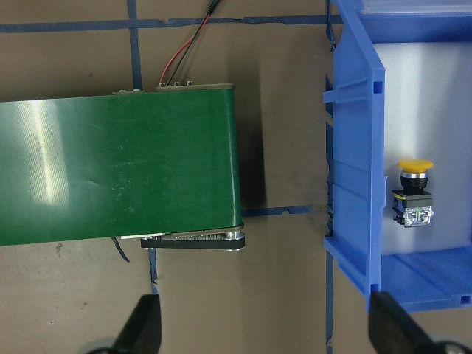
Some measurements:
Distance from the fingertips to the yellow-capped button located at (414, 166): 321 millimetres.
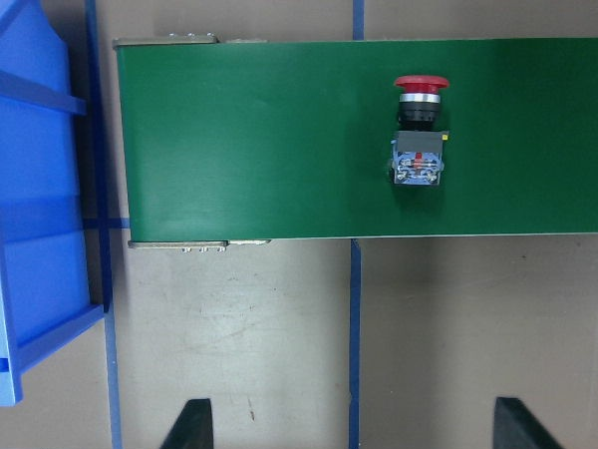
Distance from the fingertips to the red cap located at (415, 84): 260 millimetres.
